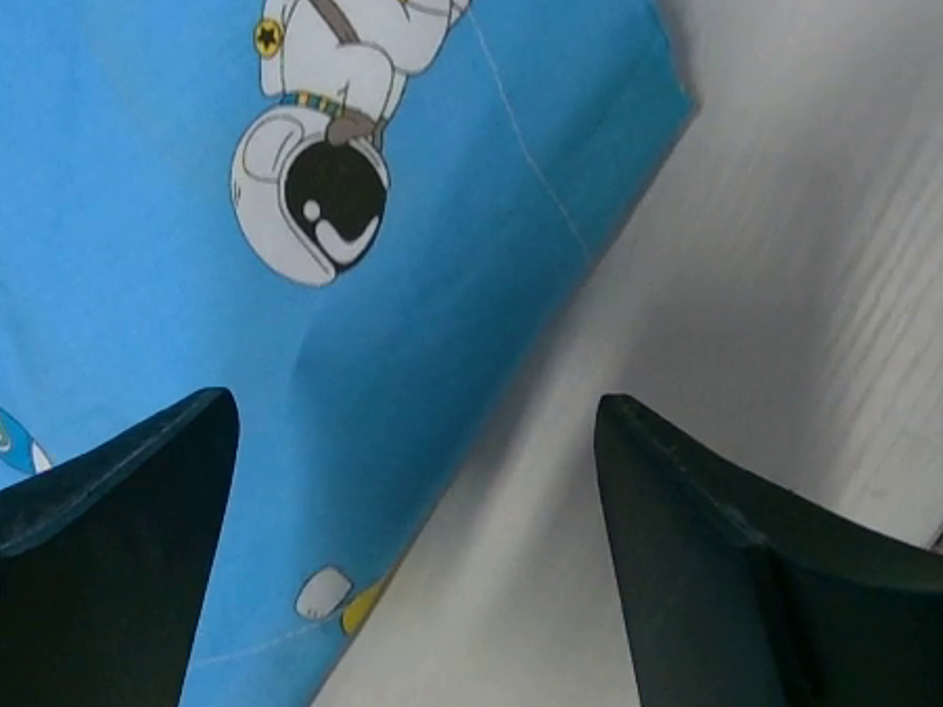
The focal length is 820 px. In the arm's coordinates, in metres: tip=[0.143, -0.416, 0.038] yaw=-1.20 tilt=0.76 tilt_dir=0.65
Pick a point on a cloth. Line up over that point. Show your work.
Cloth: pixel (274, 103)
Going straight down, the gripper lands at: (438, 388)
Gap right in the picture ~ -0.034 m
Gap up in the picture ~ 0.056 m
Picture right, in the arm's axes = (cos(yaw), sin(yaw)) = (cos(-1.20), sin(-1.20)) = (0.362, -0.932)
Picture up, in the arm's axes = (-sin(yaw), cos(yaw)) = (0.932, 0.362)
Move = gap right * picture right + gap up * picture up = -0.034 * (0.362, -0.932) + 0.056 * (0.932, 0.362) = (0.040, 0.052) m
New position = tip + move = (0.143, -0.416) + (0.040, 0.052) = (0.183, -0.364) m
Distance to move = sqrt(0.040**2 + 0.052**2) = 0.066 m
Lined up already (within 0.02 m)? 0.066 >= 0.02, so no
